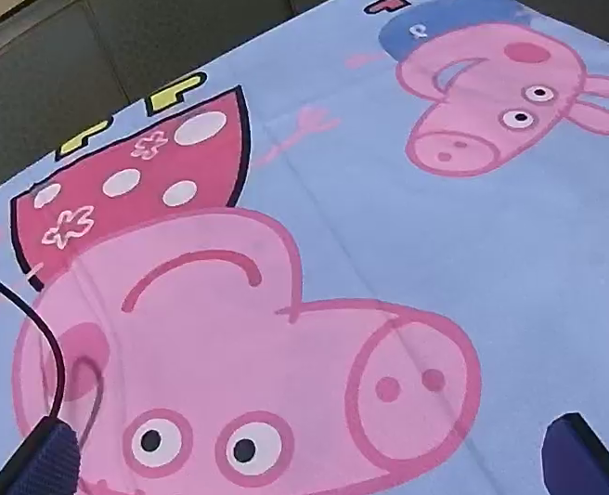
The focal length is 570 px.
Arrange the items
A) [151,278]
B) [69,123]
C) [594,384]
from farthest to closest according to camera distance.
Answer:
[69,123] > [151,278] > [594,384]

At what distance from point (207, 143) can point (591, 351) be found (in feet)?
0.932

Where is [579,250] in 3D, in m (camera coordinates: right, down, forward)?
(0.136, 0.001, 0.259)

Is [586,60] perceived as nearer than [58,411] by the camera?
No

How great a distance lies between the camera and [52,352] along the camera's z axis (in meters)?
0.296

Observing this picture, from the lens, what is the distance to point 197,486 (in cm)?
22.5

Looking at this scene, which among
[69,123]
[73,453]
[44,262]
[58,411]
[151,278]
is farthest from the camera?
[69,123]

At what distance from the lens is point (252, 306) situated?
0.933 feet

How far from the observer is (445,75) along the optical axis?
38.0 centimetres

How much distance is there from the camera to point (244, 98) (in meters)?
0.425

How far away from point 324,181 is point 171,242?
0.098 m

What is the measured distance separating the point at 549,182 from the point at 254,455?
0.684 feet

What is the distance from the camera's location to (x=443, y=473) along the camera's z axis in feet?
0.678

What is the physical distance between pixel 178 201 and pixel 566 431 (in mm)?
297

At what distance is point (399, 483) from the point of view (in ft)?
0.683

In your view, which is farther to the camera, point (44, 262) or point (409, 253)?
point (44, 262)

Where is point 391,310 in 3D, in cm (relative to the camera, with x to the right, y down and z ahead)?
(4.1, 2.9, 26.3)

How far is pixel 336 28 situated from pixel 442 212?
0.798 feet

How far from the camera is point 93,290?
1.050 feet

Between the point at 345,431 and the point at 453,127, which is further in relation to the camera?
the point at 453,127

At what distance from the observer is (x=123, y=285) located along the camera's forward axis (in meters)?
0.316

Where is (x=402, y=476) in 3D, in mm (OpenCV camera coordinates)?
(39, 90, 210)

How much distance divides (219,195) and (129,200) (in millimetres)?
69
